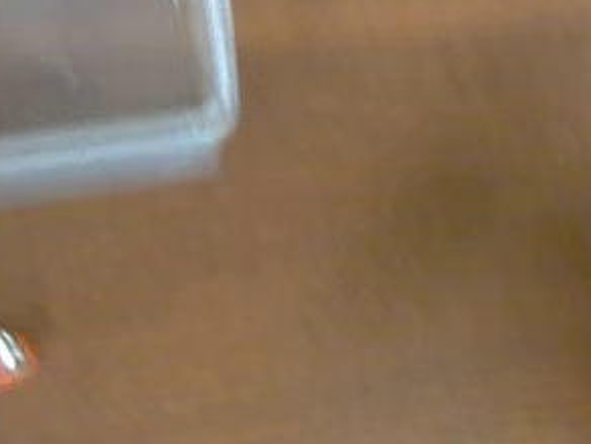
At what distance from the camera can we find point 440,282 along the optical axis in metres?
0.421

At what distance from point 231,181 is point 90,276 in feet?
0.344

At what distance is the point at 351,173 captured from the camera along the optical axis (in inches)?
17.04

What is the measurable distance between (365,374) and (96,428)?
6.34 inches

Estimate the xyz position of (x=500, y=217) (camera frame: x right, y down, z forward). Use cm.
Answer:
(13.7, -0.3, 43.6)

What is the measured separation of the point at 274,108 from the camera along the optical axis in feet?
1.438

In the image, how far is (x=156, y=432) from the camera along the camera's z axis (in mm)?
383

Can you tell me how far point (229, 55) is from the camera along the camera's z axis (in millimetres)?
444

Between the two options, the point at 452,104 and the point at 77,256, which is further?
the point at 452,104

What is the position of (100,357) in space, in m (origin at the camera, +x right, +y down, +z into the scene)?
(-0.115, 0.080, 0.389)

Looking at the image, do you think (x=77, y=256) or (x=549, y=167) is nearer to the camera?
(x=77, y=256)

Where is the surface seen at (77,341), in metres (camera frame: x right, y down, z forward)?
(-0.128, 0.070, 0.390)

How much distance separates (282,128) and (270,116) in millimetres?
12

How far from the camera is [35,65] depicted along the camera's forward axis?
0.429 m

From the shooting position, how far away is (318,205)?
1.396 ft

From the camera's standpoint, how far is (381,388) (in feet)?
1.317

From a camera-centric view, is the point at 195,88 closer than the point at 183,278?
No

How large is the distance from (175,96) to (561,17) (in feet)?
0.943

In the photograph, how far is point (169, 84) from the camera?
0.435 meters

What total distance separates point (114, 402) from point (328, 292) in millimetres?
143

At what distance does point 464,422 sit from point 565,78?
251mm
